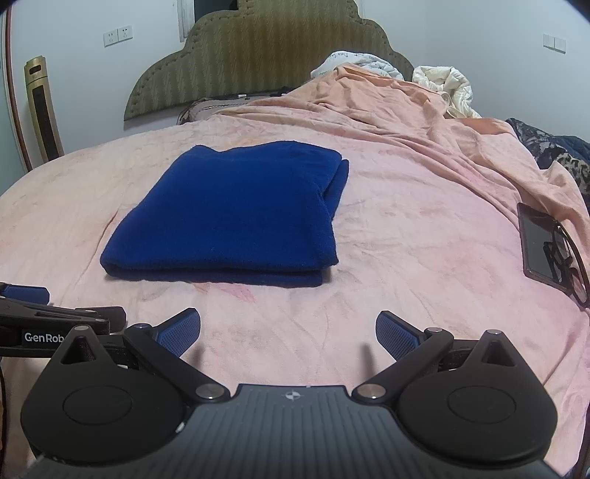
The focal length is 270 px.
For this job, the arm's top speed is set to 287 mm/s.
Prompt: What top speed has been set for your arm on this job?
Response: My arm's top speed is set to 287 mm/s.

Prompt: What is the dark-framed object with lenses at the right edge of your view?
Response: A pair of glasses

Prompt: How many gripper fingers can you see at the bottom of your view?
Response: I can see two gripper fingers.

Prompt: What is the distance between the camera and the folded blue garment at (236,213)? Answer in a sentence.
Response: Seen from the camera, the folded blue garment at (236,213) lies at a depth of 24.5 cm.

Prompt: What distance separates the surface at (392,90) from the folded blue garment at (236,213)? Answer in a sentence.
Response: The actual distance between the surface at (392,90) and the folded blue garment at (236,213) is close to 66.6 cm.

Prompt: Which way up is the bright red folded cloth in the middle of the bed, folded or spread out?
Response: It's folded, but it's blue, not red

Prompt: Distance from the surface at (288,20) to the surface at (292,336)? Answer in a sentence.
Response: The distance of the surface at (292,336) from the surface at (288,20) is about 174.4 cm.

